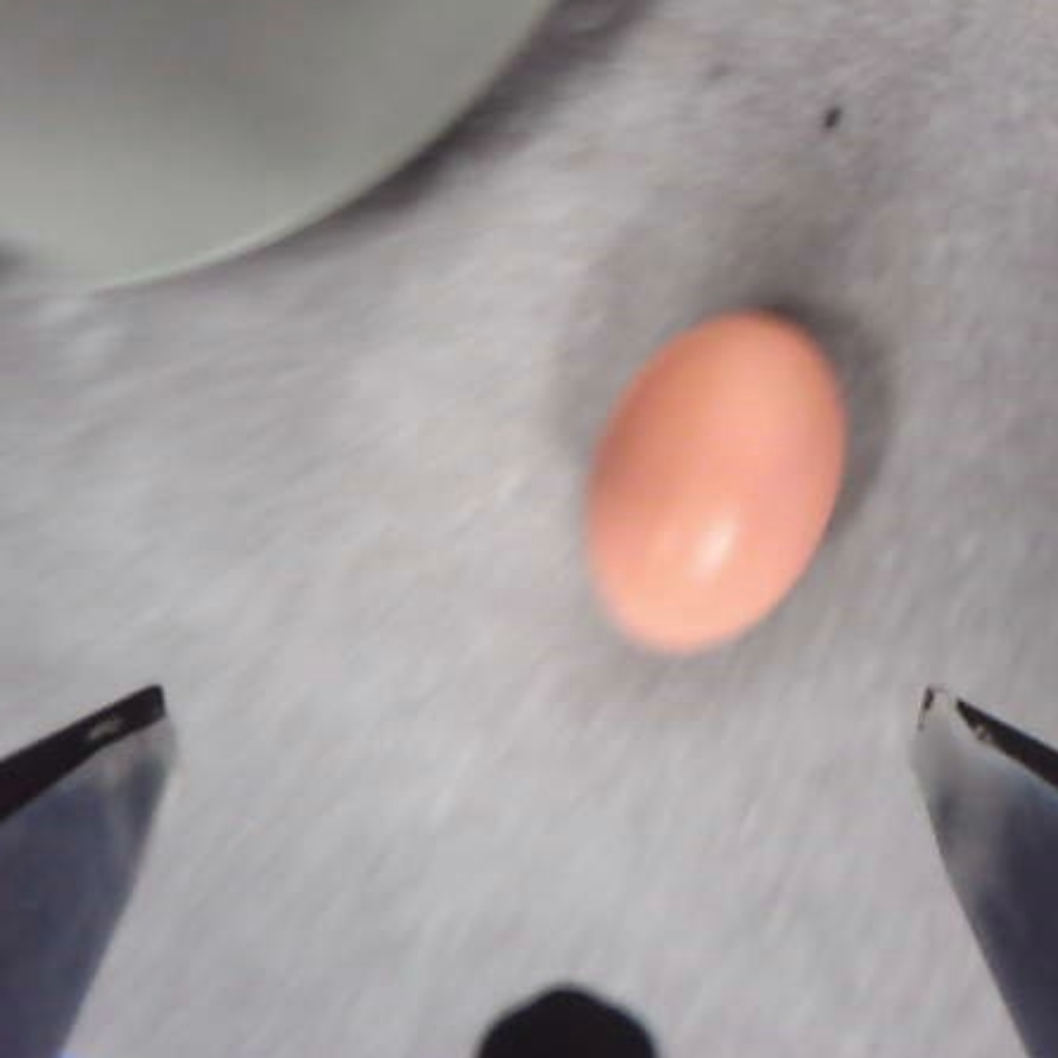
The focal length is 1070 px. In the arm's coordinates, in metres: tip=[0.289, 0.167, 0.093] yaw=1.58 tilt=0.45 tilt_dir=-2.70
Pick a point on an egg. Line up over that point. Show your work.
Egg: at (719, 480)
Where the gripper would land: (628, 653)
Error right in the image ≈ 0.019 m
Error up in the image ≈ 0.033 m
Image right, in the arm's axes = (cos(yaw), sin(yaw)) = (cos(1.58), sin(1.58)) = (-0.009, 1.000)
Image up, in the arm's axes = (-sin(yaw), cos(yaw)) = (-1.000, -0.009)
Move = error right * image right + error up * image up = 0.019 * (-0.009, 1.000) + 0.033 * (-1.000, -0.009) = (-0.033, 0.019) m
New position = tip + move = (0.289, 0.167) + (-0.033, 0.019) = (0.256, 0.186) m
Length of the move = sqrt((-0.033)^2 + 0.019^2) = 0.038 m
Already lined up (within 0.02 m)? 0.038 >= 0.02, so no
